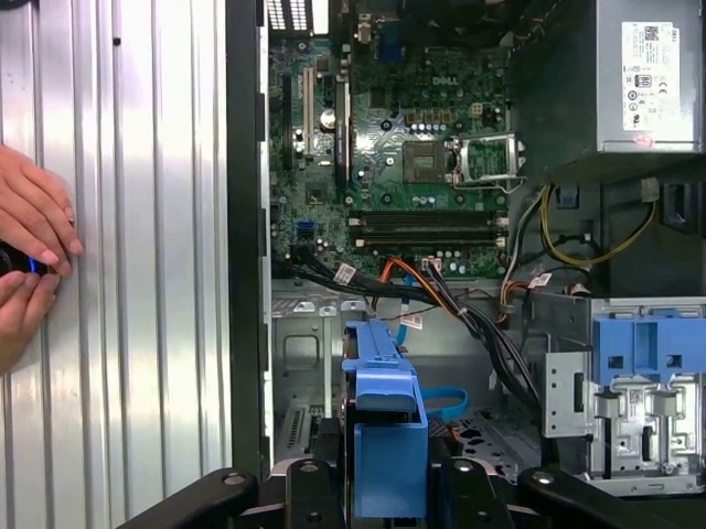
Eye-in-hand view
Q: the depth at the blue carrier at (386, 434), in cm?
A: 12 cm
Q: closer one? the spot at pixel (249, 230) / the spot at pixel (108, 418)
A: the spot at pixel (249, 230)
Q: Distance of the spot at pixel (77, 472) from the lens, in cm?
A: 45 cm
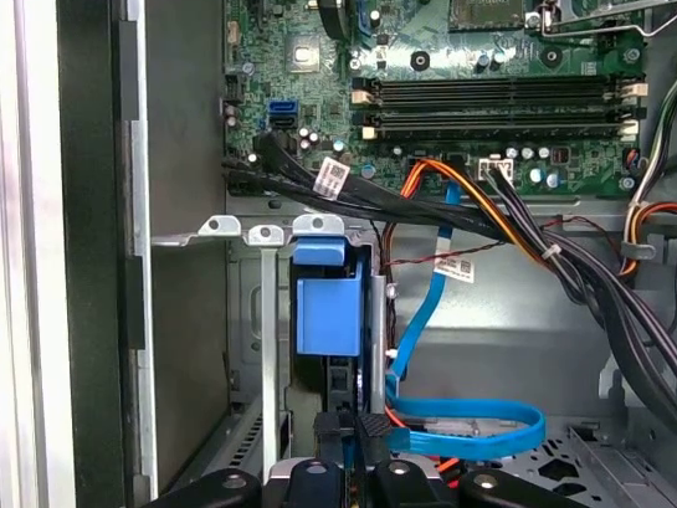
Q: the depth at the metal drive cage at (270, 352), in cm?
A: 18 cm
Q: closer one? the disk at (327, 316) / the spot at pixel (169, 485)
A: the disk at (327, 316)
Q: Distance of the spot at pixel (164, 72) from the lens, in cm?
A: 21 cm
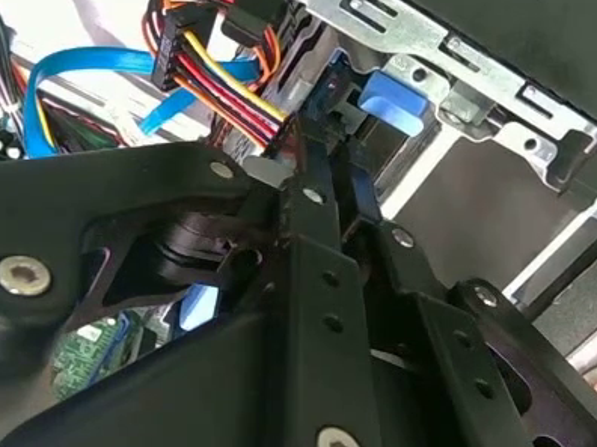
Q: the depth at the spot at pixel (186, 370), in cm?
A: 8 cm
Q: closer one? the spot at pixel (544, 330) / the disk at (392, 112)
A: the disk at (392, 112)
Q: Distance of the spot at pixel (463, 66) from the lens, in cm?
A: 13 cm
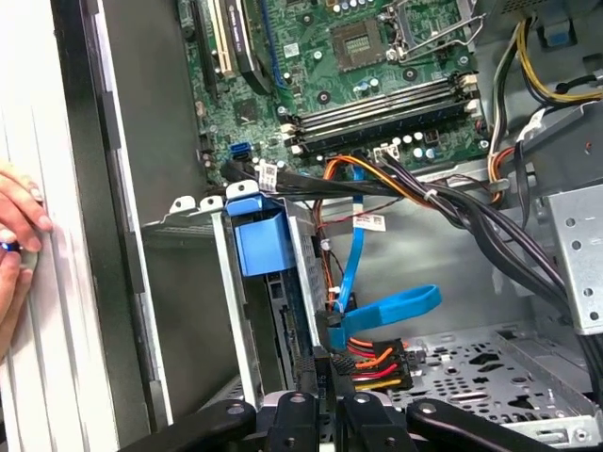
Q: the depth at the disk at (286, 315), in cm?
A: 19 cm
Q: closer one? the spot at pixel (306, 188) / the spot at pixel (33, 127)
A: the spot at pixel (306, 188)
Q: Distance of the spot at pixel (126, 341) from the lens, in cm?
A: 18 cm
